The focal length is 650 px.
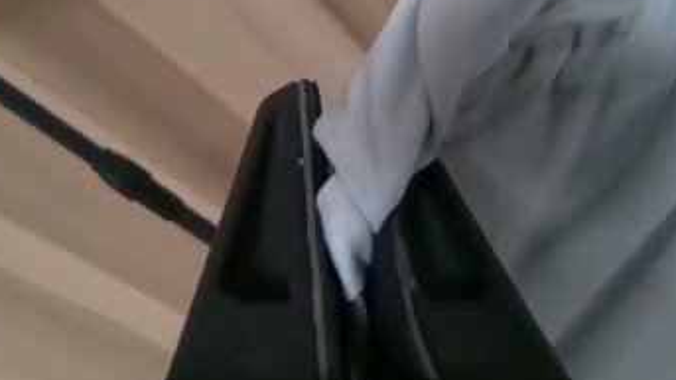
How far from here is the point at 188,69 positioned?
2.590 ft

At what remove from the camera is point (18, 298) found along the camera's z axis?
856mm

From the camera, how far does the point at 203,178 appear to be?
83.2 centimetres

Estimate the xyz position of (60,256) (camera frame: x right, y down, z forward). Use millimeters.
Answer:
(-354, 85, 801)

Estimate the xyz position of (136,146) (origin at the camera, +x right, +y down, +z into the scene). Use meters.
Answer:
(-0.242, -0.053, 0.754)

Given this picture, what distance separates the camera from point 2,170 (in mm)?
723

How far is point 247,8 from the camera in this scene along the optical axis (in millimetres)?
675

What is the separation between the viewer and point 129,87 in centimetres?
74.0

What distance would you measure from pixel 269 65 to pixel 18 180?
330 mm

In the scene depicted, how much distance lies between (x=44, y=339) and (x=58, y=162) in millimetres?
304

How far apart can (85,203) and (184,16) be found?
27.0 cm

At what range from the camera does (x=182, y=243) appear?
0.904 m

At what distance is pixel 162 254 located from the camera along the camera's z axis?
0.892m

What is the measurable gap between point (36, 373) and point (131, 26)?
545 millimetres

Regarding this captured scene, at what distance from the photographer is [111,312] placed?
0.918 m

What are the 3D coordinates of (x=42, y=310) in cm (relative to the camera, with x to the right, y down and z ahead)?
(-41.4, 16.8, 88.3)
